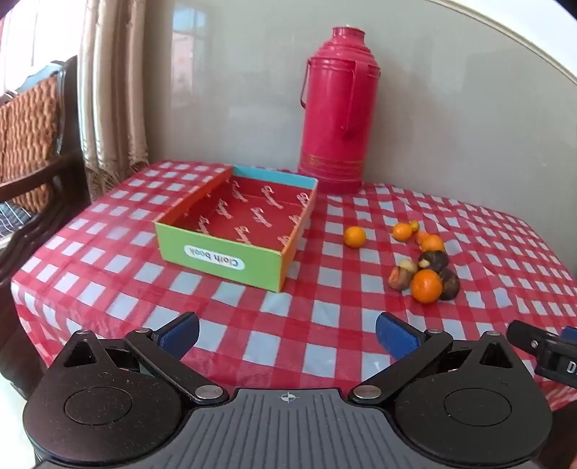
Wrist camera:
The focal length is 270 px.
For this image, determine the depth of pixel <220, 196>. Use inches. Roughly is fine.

Around 19 inches.

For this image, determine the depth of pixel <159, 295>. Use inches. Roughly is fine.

Around 11 inches.

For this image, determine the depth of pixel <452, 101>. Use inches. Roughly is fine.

Around 21 inches.

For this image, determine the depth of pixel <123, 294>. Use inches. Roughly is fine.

Around 11 inches.

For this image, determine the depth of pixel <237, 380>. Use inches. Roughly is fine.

Around 9 inches.

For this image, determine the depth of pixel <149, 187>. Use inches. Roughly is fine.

Around 21 inches.

